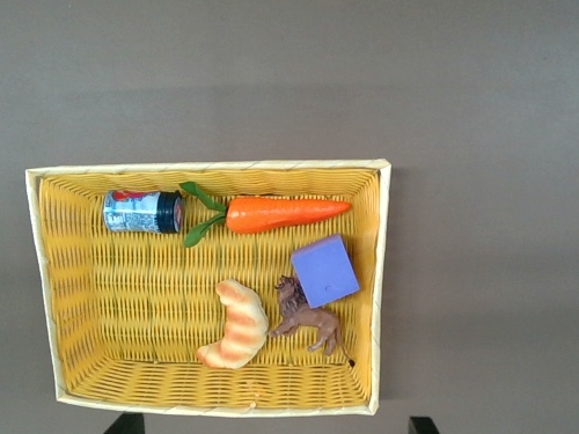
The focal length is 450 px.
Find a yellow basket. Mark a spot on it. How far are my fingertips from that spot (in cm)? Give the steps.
Where the fingertips would meet: at (281, 426), depth ~ 16.4 cm
Yellow basket: at (129, 296), depth ~ 56.9 cm
Ahead = object depth - fingertip depth = 56.9 - 16.4 = 40.5 cm
Right of the fingertips ~ -22.1 cm
Down from the fingertips ~ -1.7 cm
Straight-line distance = sqrt(ahead**2 + right**2 + down**2) = sqrt(40.5**2 + (-22.1)**2 + (-1.7)**2) = 46.2 cm
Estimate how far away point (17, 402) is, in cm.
61.0
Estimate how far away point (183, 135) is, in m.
0.530
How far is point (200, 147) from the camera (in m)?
0.532
